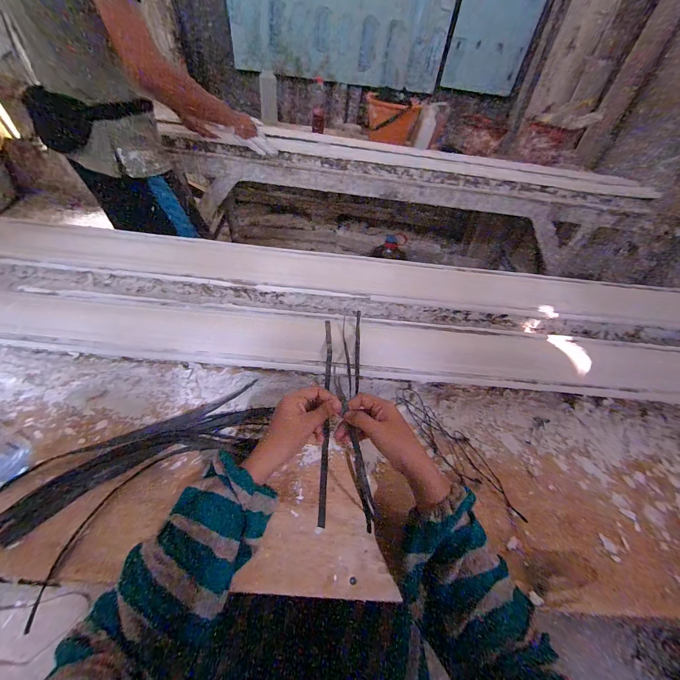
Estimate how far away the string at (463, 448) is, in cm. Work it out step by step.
Endpoints: (396, 397), (527, 519)
Real span ≈ 28.4 cm
Span in the image = sqrt((527 - 396)^2 + (519 - 397)^2) = 179 px
Focal length ≈ 290 px
Distance from the camera = focal length * real span / span in the image = 290 * 28.4 / 179 = 46.0 cm
